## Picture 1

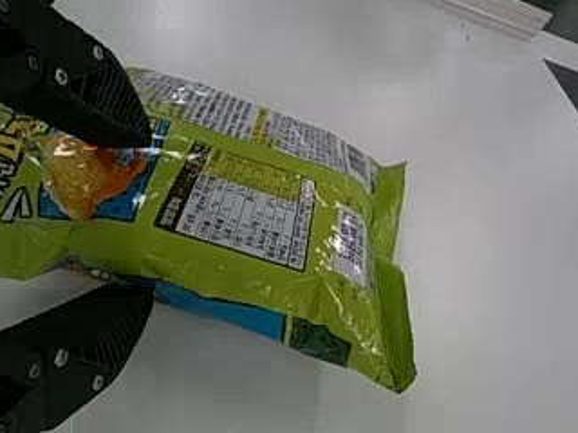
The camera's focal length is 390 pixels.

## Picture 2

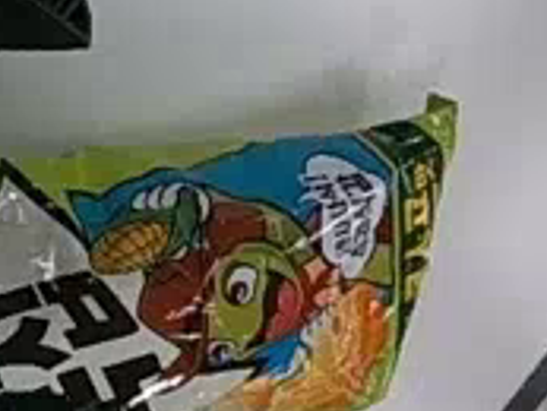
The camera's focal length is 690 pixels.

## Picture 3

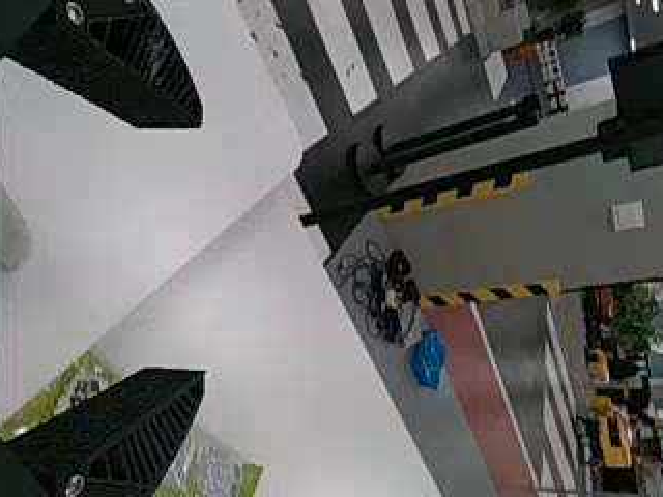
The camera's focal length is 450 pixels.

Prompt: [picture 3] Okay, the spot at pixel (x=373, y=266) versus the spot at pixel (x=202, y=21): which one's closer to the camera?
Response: spot at pixel (x=202, y=21)

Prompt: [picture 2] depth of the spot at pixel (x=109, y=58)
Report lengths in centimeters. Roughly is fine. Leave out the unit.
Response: 24

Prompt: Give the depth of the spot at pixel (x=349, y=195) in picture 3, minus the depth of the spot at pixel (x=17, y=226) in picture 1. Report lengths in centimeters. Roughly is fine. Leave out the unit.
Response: 207

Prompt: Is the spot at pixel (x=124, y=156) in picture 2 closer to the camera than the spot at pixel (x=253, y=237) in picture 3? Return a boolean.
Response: True

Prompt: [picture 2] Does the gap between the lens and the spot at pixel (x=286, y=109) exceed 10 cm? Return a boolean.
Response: True

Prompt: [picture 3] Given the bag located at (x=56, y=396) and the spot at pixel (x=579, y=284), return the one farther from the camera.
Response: spot at pixel (x=579, y=284)

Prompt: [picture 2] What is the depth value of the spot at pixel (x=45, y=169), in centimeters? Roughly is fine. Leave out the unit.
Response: 24

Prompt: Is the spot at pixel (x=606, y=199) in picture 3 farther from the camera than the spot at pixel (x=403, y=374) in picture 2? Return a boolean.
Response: True

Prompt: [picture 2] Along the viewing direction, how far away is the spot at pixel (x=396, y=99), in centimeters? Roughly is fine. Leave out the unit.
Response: 33

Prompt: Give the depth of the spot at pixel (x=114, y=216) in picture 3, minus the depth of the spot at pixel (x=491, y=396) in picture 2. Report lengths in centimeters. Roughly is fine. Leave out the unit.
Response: -20

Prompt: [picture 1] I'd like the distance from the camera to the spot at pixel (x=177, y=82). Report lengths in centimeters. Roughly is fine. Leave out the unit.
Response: 23

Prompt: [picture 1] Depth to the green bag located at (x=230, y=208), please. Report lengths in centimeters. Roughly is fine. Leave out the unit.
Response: 18

